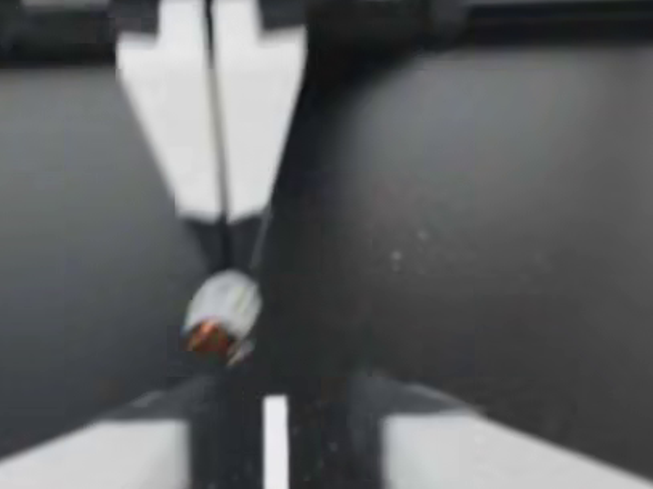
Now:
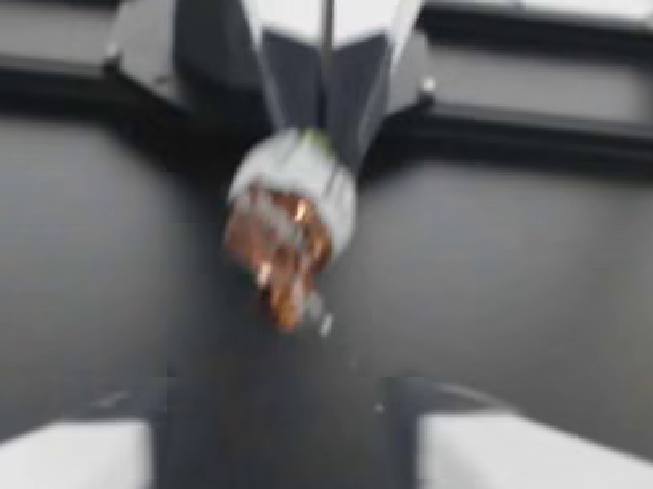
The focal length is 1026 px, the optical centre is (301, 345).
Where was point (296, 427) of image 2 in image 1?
[331, 284]
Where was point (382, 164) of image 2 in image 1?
[386, 59]
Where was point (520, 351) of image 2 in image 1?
[523, 199]
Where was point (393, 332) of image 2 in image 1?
[409, 198]
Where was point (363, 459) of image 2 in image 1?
[392, 302]
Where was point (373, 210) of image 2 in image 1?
[381, 100]
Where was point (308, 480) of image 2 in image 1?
[347, 324]
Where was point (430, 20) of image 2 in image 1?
out of view
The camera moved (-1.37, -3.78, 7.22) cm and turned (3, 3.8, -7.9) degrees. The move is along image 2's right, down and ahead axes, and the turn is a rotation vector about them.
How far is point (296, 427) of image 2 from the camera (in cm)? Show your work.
Match in image 1: (331, 284)
Lens distortion: small
Corrected for the turn = (331, 284) rotated by (-3, -3.8, 7.9) degrees = (268, 338)
Shift in y = 338 - 427 = -89 px
Pixels from centre = 338 - 345 = -7 px
Depth = (focal length × move down - pixels from centre × move ahead) / shift = (1026 × (-3.78) - (-7) × 7.22) / (-89) = (-3878.28 - (-50.54)) / (-89) = -3827.74 / (-89) = 43.0 cm
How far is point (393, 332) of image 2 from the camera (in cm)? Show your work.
Match in image 1: (409, 198)
Lens distortion: small
Corrected for the turn = (409, 198) rotated by (-3, -3.8, 7.9) degrees = (356, 264)
Shift in y = 264 - 332 = -68 px
Pixels from centre = 264 - 345 = -81 px
Depth = (focal length × move down - pixels from centre × move ahead) / shift = (1026 × (-3.78) - (-81) × 7.22) / (-68) = (-3878.28 - (-584.82)) / (-68) = -3293.46 / (-68) = 48.4 cm
